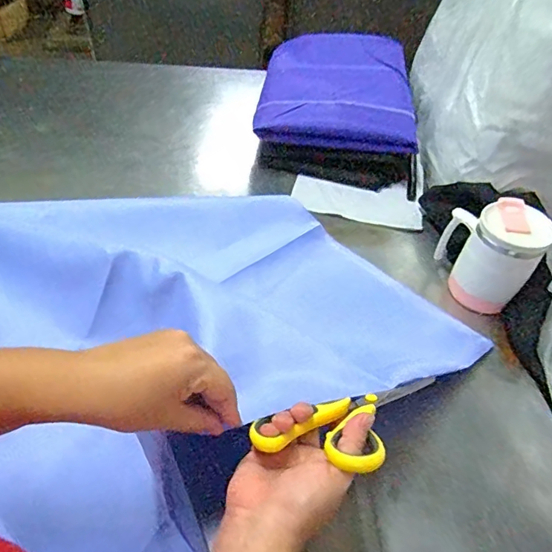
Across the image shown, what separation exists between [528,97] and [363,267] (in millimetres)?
307

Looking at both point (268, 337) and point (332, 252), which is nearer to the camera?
point (268, 337)

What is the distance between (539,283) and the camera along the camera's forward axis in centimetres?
63.4

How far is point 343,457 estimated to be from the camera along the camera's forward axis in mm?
319

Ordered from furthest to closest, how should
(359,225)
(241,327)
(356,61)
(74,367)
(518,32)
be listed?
(356,61)
(359,225)
(518,32)
(241,327)
(74,367)

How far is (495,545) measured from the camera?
18.01 inches

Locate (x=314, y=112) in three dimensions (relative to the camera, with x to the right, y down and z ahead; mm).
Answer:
(62, -272, 816)

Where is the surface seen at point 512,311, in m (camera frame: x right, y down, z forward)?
(0.311, 0.047, 0.648)

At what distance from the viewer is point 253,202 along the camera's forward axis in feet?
2.44

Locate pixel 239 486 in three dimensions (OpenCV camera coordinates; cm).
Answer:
(-2.5, 14.5, 32.4)

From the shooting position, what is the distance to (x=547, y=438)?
56.7 cm

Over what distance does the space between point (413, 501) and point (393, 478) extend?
28 mm

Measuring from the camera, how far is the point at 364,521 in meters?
0.47

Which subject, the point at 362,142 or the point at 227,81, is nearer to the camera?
the point at 362,142

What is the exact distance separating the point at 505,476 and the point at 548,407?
0.13 meters

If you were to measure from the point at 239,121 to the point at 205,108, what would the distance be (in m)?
0.08

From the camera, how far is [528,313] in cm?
63.4

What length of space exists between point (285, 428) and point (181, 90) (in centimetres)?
86.7

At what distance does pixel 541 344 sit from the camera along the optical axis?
1.976ft

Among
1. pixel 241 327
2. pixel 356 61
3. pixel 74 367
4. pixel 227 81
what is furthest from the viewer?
pixel 227 81

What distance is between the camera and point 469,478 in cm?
50.7

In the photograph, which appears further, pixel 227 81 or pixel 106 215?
pixel 227 81

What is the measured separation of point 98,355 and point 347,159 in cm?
62.1
